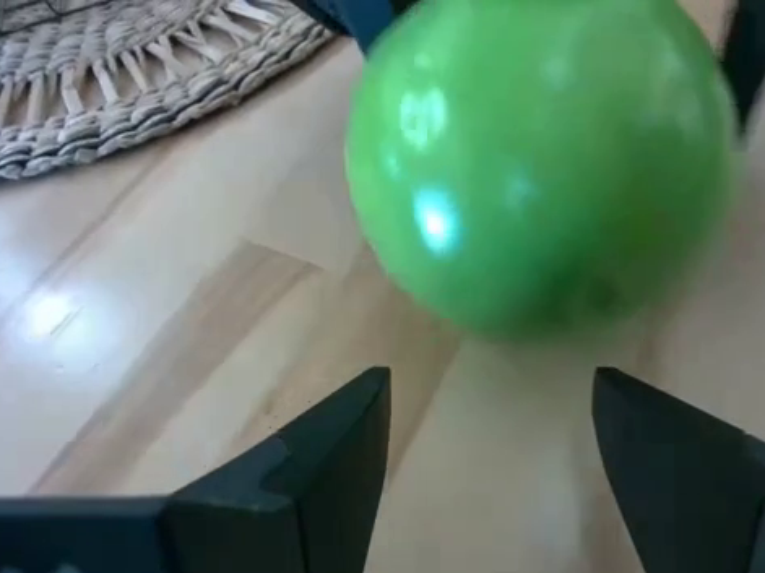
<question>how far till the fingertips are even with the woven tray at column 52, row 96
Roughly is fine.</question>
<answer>About 13 cm.</answer>
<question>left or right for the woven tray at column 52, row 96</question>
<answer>Left.</answer>
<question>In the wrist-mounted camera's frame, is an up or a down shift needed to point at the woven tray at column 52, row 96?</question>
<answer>Up.</answer>
